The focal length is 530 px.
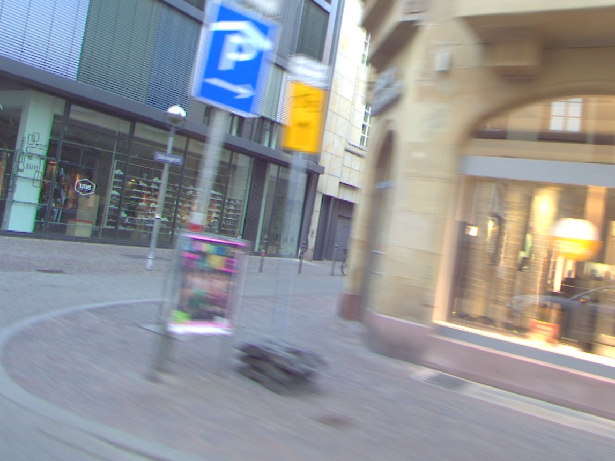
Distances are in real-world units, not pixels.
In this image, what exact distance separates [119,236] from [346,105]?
12807 millimetres

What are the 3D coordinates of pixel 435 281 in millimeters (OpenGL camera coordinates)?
(1591, -613, -6403)

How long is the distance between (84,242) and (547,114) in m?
13.7

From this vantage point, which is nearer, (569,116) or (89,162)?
(569,116)

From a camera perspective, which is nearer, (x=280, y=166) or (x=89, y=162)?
(x=280, y=166)

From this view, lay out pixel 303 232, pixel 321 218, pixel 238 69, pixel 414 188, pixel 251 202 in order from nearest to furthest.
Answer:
pixel 238 69 < pixel 414 188 < pixel 251 202 < pixel 303 232 < pixel 321 218

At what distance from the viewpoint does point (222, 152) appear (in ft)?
67.3

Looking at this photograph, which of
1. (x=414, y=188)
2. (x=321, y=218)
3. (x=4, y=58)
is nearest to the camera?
(x=414, y=188)

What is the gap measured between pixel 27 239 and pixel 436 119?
41.0 ft

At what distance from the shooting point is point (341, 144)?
2579 centimetres

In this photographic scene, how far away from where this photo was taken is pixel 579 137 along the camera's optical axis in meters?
7.66

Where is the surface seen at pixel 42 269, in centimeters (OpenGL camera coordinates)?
(-505, -73, -1112)

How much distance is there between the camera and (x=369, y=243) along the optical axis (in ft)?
29.0

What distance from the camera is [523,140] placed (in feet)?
28.1

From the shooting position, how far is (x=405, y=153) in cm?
677

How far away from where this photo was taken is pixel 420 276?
6491 mm

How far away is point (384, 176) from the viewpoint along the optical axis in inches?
350

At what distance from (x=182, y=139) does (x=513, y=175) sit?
48.4 feet

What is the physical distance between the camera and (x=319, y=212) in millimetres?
25038

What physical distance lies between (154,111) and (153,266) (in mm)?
5673

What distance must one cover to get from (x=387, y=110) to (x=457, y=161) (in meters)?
1.94

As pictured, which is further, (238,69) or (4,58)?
(4,58)

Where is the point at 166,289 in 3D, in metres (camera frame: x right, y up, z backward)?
(-2.58, -1.06, -10.42)
